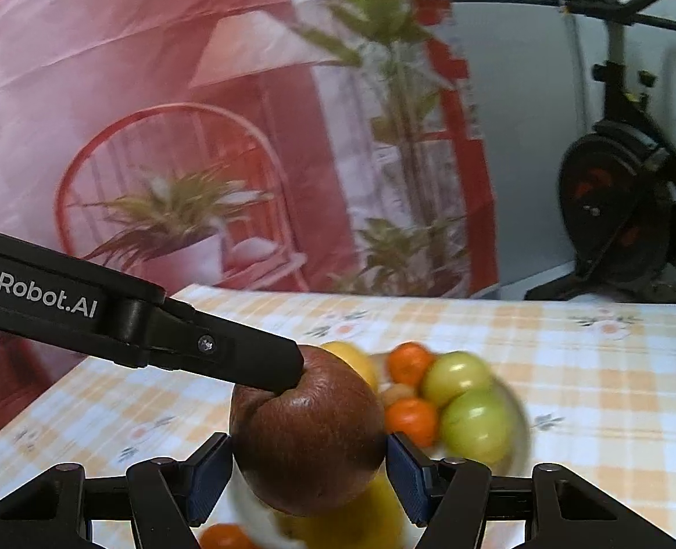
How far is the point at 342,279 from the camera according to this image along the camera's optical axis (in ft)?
2.919

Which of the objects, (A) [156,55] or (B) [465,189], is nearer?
(A) [156,55]

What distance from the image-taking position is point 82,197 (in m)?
0.621

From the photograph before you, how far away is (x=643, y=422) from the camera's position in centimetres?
23.3

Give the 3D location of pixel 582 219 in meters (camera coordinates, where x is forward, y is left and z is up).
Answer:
(1.240, -0.789, 0.201)

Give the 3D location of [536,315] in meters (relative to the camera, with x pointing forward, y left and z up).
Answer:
(0.395, -0.196, -0.034)

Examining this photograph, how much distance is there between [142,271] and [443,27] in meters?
0.809

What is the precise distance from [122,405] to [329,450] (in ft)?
1.232

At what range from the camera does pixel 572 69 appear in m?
1.289

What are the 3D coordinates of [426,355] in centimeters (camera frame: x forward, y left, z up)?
(31.2, -6.6, -5.8)

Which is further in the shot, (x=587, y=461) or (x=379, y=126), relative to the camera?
(x=379, y=126)

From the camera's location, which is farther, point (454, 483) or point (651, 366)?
point (651, 366)

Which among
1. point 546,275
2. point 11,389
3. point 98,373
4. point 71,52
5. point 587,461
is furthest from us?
point 546,275

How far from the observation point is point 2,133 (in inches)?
20.62

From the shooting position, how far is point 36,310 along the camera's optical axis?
0.072m

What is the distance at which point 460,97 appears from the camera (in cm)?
90.4

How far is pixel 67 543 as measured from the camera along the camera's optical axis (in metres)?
0.049

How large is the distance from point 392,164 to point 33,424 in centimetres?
77.8

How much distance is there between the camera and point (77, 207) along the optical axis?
2.034 ft

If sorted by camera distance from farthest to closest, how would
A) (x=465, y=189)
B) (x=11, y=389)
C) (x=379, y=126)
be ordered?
(x=465, y=189) → (x=379, y=126) → (x=11, y=389)

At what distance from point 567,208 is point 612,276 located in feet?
0.888

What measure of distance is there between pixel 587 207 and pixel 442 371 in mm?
1204

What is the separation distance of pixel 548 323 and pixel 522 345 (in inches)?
1.88
